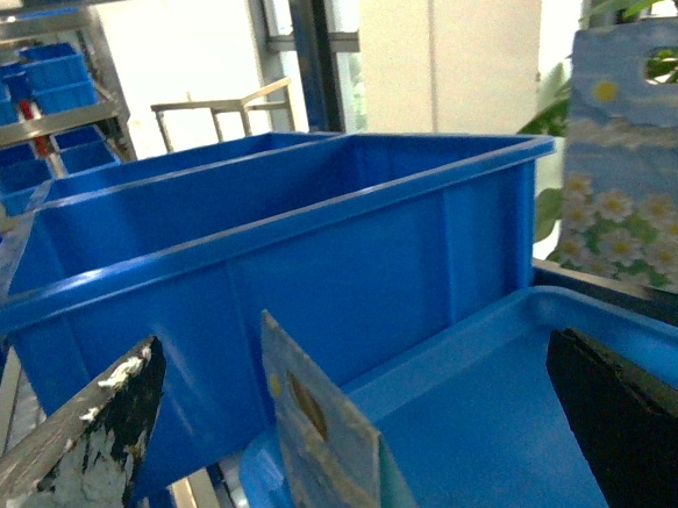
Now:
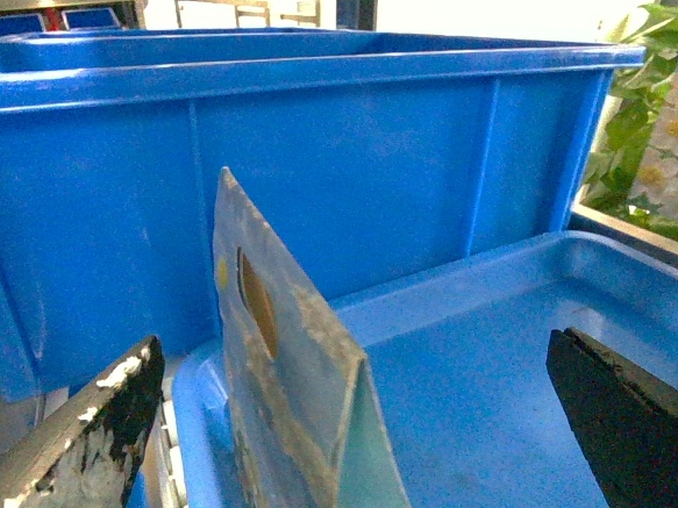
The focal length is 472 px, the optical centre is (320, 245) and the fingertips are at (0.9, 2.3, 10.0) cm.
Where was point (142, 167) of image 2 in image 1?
[197, 317]
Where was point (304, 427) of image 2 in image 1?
[354, 481]
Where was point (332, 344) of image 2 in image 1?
[361, 429]
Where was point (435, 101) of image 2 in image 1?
[403, 213]
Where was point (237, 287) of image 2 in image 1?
[290, 396]
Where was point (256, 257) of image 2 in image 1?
[305, 378]
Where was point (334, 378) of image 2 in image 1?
[365, 448]
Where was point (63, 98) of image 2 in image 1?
[136, 280]
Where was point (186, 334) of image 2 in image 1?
[242, 430]
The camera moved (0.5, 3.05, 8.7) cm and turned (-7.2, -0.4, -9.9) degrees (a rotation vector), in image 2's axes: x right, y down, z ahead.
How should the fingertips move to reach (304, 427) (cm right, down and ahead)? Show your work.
Same point in image 1: (354, 481)
Lens distortion: small
With the camera's turn undone = (354, 481) rotated by (7.2, 0.4, 9.9) degrees = (321, 414)
Disparity in x = 321 - 304 = 17 px
Pixels from centre = 321 - 320 = 1 px
Depth = (focal length · move right - pixels from centre · move ahead) / disparity = (472 · 0.5 - 1 · 8.7) / 17 = (236 - 8.7) / 17 = 227.3 / 17 = 13.4 cm
Right of the camera = (x - centre x) · depth / focal length = (304 - 320) · 13.4 / 472 = -0.5 cm
Down from the camera = (y - centre y) · depth / focal length = (427 - 245) · 13.4 / 472 = 5.2 cm
From the fingertips = (right, down, depth) - fingertips = (-0.5, 5.2, 13.4) - (0.9, 2.3, 10.0) = (-1.4, 2.9, 3.4) cm
Between the fingers? no
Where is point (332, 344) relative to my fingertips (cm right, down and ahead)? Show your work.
Same point in image 1: (361, 429)
Lens distortion: small, but the point shifts too little to triangulate reliably
Estimated depth ≈ 10.2 cm
Right of the camera = (x - centre x) · depth / focal length = (332 - 320) · 10.2 / 472 = 0.3 cm
Down from the camera = (y - centre y) · depth / focal length = (344 - 245) · 10.2 / 472 = 2.1 cm
From the fingertips = (right, down, depth) - fingertips = (0.3, 2.1, 10.2) - (0.9, 2.3, 10.0) = (-0.6, -0.2, 0.2) cm
Between the fingers? yes
